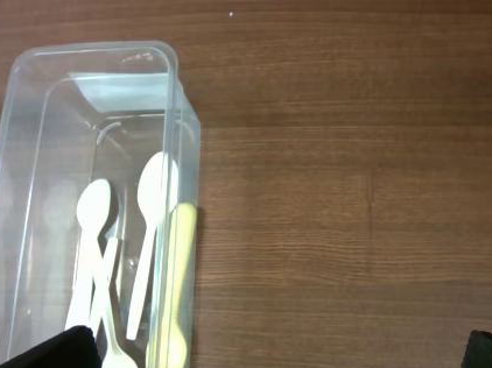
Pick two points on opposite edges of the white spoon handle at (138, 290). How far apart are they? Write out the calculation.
True size ≈ 10.4 cm
Edges: (129, 339), (152, 224)
Size in pixels = √((152 - 129)² + (339 - 224)²) = 117 px
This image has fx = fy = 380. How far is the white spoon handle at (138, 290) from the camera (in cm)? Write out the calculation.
Distance from the camera = focal length × true size / size in pixels = 380 × 10.4 / 117 = 33.8 cm
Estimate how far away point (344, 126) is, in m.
0.360
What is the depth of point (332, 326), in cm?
32.2
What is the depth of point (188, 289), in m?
0.333
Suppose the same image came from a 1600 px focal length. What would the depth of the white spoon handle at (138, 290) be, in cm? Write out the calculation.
Distance from the camera = focal length × true size / size in pixels = 1600 × 10.4 / 117 = 142.2 cm
